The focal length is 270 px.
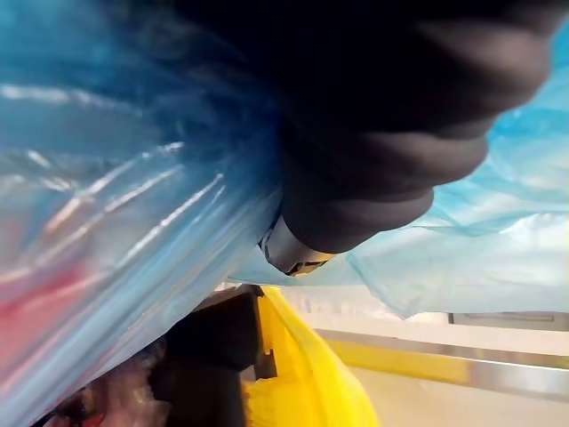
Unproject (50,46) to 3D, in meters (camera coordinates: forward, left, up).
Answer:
(0.098, 0.090, 0.065)

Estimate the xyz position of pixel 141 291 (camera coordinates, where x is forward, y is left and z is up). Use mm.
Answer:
(147, 82, -38)

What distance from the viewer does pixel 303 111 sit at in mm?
70

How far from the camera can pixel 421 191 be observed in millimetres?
76

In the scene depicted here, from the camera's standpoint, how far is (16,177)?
112 mm

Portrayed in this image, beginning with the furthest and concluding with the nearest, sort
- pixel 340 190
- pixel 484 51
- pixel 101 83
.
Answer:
pixel 101 83, pixel 340 190, pixel 484 51

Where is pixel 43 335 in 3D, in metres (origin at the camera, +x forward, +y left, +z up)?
(0.130, 0.122, -0.055)

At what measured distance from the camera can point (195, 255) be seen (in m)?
0.128

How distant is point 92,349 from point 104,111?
103mm

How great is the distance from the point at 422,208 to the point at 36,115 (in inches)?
5.96

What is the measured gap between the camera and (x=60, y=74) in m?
0.106

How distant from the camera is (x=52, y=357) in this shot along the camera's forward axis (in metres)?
0.136

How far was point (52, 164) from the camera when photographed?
118 mm

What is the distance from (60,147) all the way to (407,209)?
0.144 meters

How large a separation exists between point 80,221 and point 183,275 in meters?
0.055

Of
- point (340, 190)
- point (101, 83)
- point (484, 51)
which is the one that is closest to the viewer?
point (484, 51)

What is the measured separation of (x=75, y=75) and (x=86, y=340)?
0.129 metres

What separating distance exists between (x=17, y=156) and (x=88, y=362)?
0.088 meters

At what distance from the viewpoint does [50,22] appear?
0.092 m

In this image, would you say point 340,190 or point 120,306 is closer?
point 340,190

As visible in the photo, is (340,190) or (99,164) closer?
(340,190)

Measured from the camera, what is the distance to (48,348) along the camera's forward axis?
133mm

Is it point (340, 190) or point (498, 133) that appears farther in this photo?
point (498, 133)
